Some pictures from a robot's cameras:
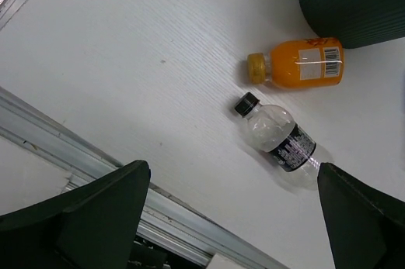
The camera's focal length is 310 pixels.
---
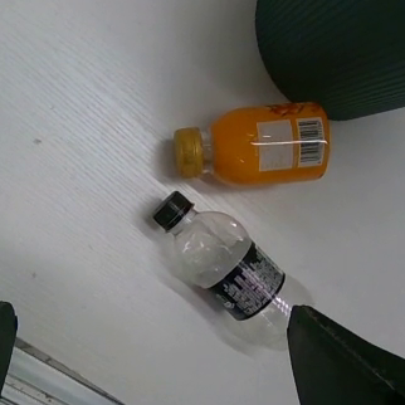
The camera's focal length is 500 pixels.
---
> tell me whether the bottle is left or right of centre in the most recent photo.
right
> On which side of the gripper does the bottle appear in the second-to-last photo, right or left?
right
